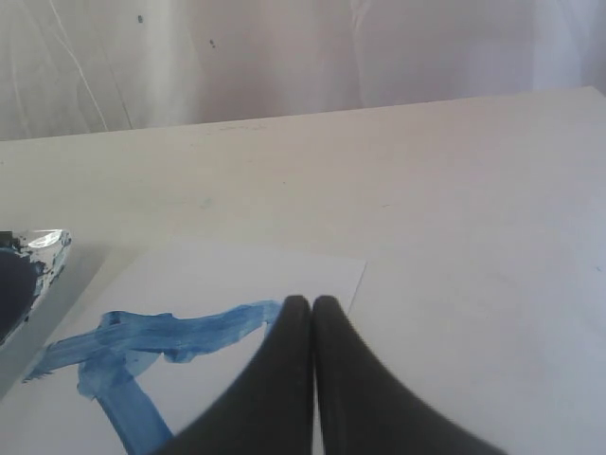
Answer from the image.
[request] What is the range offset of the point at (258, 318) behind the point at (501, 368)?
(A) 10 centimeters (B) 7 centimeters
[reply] B
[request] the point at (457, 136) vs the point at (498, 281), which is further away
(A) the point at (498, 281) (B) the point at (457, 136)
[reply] B
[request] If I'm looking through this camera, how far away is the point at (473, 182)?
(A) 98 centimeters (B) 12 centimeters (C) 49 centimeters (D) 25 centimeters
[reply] C
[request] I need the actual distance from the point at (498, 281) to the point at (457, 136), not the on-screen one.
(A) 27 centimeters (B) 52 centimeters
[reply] A
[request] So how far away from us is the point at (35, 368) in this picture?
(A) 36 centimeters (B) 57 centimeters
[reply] A
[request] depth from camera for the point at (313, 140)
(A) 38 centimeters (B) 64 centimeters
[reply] B
